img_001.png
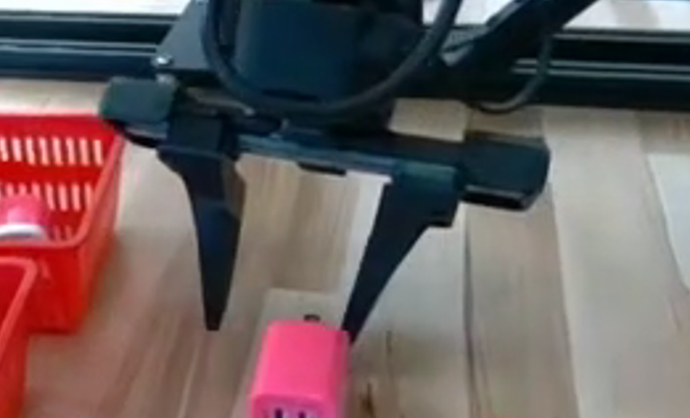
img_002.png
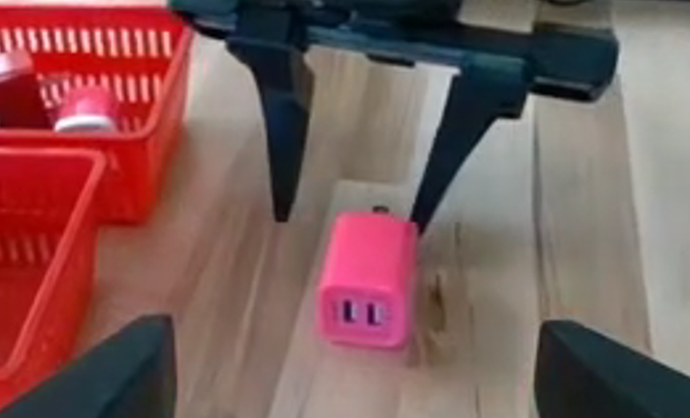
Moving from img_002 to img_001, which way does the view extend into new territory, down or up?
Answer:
up
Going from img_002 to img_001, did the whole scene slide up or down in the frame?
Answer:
down
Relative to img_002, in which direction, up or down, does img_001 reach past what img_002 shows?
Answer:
up
